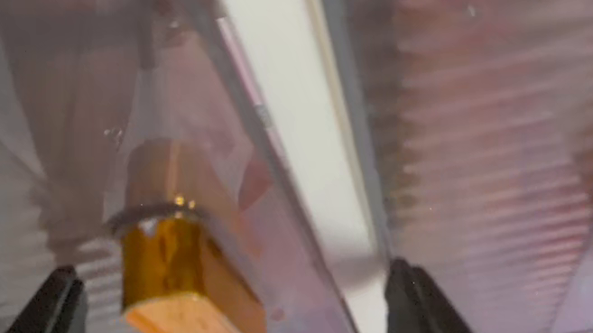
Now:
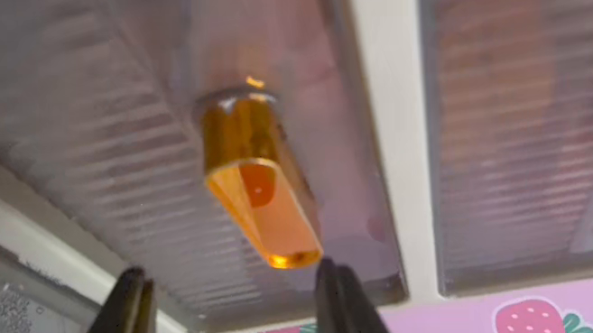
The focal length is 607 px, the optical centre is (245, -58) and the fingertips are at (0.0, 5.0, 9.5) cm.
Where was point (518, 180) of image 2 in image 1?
[488, 281]
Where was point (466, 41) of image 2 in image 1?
[415, 155]
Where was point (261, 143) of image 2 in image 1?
[187, 266]
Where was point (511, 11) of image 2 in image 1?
[463, 124]
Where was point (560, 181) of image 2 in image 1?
[533, 279]
